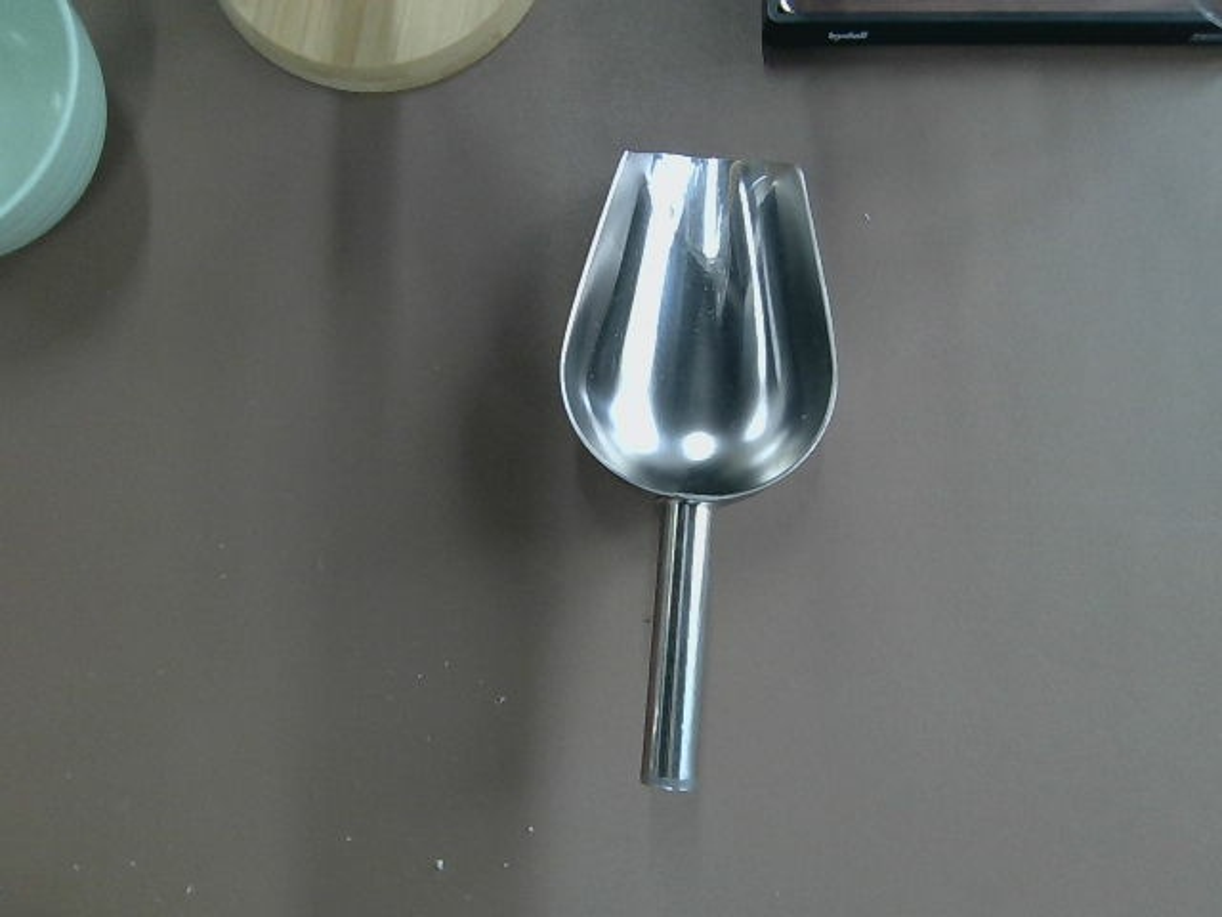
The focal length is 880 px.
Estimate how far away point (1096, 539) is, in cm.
34.0
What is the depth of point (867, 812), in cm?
33.3
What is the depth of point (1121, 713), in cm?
33.4
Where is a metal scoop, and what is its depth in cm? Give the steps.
Position in the image: (697, 362)
Endpoints: (698, 159), (698, 700)
Size in the image = 700 − 159 = 541 px
Actual size ≈ 20.4 cm
Distance = focal length × actual size ÷ size in the image = 880 × 20.4 ÷ 541 = 33.2 cm
